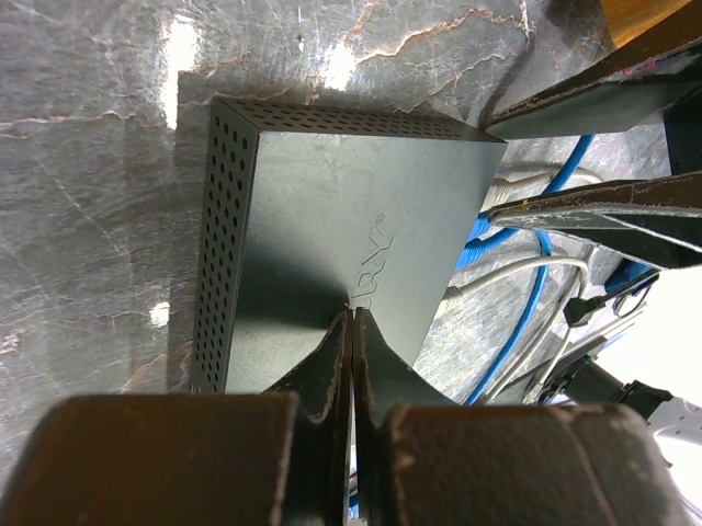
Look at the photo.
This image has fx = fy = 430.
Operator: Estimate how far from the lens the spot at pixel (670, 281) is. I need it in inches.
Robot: Approx. 30 in
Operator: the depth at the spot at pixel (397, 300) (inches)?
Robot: Approx. 7 in
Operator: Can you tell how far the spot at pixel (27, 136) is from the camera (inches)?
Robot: Approx. 3 in
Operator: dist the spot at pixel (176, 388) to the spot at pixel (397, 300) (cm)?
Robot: Approx. 9 cm
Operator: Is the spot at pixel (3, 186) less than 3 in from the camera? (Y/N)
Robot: N
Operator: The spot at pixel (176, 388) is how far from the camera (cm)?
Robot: Approx. 15 cm
